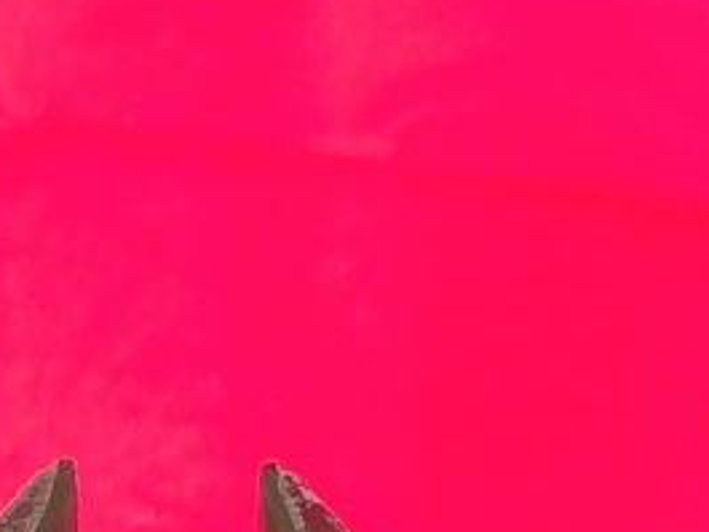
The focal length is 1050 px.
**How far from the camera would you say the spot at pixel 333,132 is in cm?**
The depth is 30.9 cm.

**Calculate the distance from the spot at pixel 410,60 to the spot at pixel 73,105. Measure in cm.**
Around 10.0 cm, point to point.

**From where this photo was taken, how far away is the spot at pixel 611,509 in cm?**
It's roughly 29.3 cm from the lens.

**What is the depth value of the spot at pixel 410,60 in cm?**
About 31.0 cm from the camera.

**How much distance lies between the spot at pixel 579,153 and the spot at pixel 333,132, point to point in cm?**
Just about 6.8 cm.

